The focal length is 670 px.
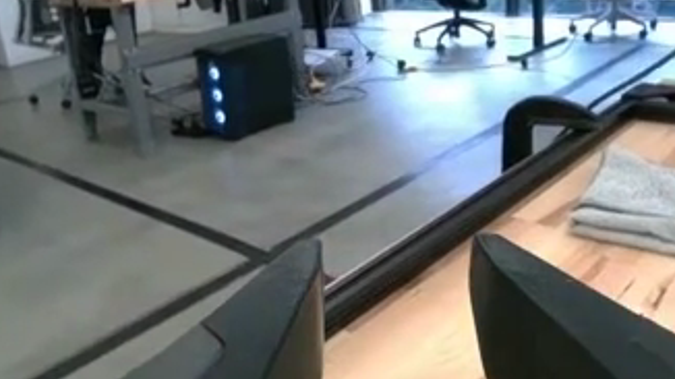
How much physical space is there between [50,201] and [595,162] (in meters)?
2.894

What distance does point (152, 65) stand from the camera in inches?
137.37

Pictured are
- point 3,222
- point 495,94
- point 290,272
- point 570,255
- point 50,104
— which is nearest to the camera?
point 290,272

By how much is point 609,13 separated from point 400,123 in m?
2.222

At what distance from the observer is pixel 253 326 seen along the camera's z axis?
2.92 inches

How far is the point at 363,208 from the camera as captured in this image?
268.6 cm

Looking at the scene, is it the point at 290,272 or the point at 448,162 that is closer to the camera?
the point at 290,272

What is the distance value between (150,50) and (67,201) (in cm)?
91.5

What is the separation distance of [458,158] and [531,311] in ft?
10.036

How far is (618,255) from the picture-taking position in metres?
0.492

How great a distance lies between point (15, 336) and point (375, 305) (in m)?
1.916

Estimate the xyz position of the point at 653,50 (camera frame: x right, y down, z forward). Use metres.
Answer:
(2.092, -0.921, 4.394)

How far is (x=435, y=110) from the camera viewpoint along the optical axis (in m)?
3.822

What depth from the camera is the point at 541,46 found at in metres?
4.749

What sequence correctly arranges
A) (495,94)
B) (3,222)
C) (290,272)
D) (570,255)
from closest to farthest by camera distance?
(290,272)
(570,255)
(3,222)
(495,94)

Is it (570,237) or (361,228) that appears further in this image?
(361,228)

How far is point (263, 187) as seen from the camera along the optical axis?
3.008m

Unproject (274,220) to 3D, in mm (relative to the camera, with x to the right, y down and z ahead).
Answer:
(-250, 120, 2665)

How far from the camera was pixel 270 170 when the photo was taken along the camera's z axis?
3197 mm

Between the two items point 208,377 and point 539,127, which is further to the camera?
point 539,127

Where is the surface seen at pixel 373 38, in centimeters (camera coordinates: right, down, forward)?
(30.3, -127.5, 558.8)

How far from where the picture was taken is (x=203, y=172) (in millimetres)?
3259

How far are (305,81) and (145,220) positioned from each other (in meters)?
1.720
